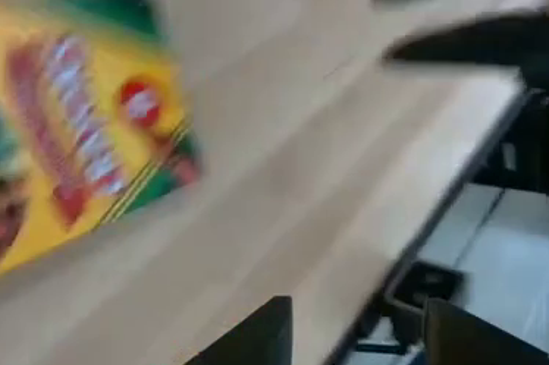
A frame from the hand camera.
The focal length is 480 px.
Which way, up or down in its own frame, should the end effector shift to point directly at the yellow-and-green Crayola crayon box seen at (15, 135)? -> up
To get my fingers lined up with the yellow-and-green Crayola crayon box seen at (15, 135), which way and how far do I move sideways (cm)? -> left: 9.6
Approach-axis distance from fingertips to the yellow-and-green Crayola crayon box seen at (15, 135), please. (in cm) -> 3.9
